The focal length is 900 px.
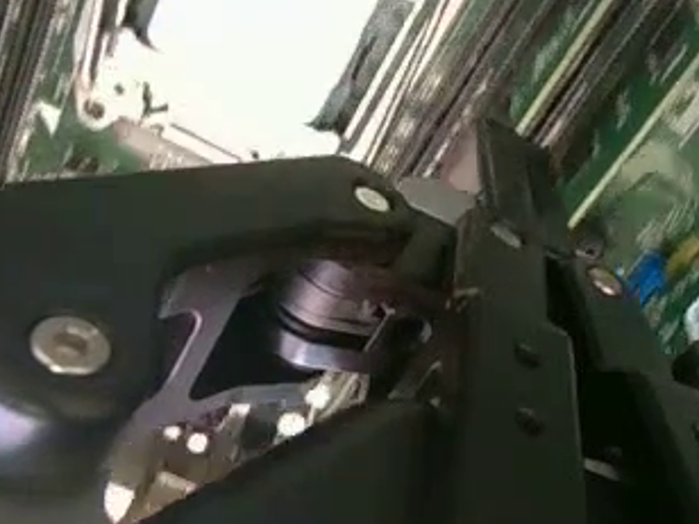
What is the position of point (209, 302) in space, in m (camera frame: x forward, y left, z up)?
(0.104, 0.016, -0.005)

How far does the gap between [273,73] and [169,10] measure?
27 millimetres

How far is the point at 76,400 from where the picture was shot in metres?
0.073

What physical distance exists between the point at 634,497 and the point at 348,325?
42 millimetres

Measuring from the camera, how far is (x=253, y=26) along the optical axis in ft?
0.659

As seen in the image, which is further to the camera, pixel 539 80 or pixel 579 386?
pixel 539 80

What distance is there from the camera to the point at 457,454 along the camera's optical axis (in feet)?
0.257

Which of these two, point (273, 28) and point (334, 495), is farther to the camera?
point (273, 28)

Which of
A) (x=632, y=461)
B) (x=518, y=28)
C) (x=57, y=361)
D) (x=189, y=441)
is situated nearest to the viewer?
(x=57, y=361)

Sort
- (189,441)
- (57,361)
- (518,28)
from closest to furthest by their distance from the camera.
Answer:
(57,361), (518,28), (189,441)

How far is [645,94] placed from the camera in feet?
0.584

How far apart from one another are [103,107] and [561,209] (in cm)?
12.9

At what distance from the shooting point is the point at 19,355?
0.075m

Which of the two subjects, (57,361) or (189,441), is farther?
(189,441)

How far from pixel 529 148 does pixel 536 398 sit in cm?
8.2

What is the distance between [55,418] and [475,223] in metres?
0.073

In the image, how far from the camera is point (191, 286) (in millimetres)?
98

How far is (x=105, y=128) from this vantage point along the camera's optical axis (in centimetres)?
23.1

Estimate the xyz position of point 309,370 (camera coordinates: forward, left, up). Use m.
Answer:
(0.113, 0.005, -0.013)

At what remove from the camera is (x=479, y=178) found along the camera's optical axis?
0.145m

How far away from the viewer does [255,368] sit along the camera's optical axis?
0.109 meters

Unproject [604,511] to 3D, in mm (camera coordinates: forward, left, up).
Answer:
(90, -26, -25)

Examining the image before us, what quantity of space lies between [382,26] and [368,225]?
0.308 feet
